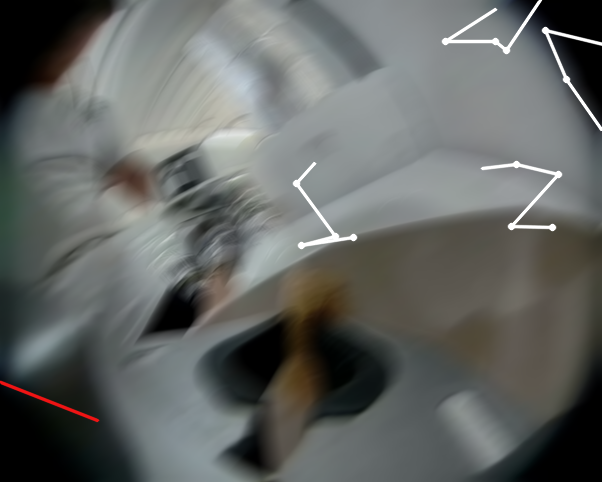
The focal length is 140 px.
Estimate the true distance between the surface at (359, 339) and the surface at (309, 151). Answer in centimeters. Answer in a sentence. distance from the surface at (359, 339) to the surface at (309, 151) is roughly 38.5cm
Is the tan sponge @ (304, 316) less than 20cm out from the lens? Yes
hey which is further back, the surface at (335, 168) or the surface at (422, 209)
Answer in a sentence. In terms of distance to the camera, between the surface at (335, 168) and the surface at (422, 209) the larger belongs to the surface at (335, 168).
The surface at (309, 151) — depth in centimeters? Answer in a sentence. From where the picture was taken, the surface at (309, 151) is about 32.6cm away.
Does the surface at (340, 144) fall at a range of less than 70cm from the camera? Yes
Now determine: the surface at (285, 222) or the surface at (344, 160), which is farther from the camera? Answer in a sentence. Given the surface at (285, 222) and the surface at (344, 160), the farther one from the lens is the surface at (285, 222).
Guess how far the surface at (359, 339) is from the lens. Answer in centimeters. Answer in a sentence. The surface at (359, 339) is at a depth of 6.2cm.
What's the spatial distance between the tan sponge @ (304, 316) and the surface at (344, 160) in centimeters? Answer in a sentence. The vector from the tan sponge @ (304, 316) to the surface at (344, 160) has a length of 34.9cm.
